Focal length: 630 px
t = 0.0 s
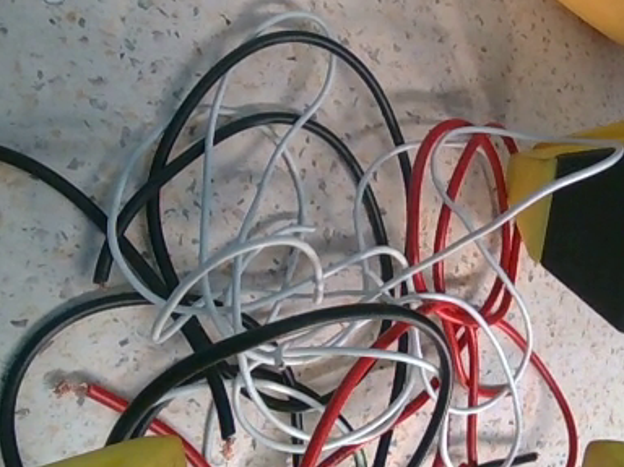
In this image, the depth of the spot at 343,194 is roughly 19.3 cm.
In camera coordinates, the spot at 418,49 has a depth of 20.9 cm.
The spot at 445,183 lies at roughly 21.6 cm from the camera.
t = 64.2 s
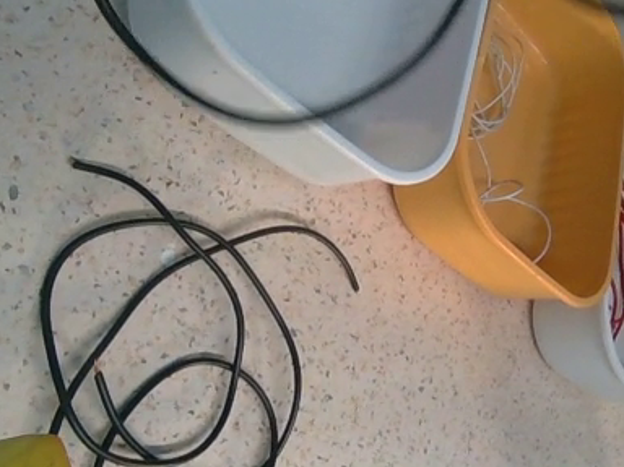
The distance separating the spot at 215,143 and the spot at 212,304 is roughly 7.4 cm.
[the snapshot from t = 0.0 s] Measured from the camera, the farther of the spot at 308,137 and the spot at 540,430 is the spot at 540,430.
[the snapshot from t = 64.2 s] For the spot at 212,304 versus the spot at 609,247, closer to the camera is the spot at 212,304.
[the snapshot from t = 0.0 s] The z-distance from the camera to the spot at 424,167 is 21.2 cm.
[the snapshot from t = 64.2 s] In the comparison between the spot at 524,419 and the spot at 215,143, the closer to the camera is the spot at 215,143.
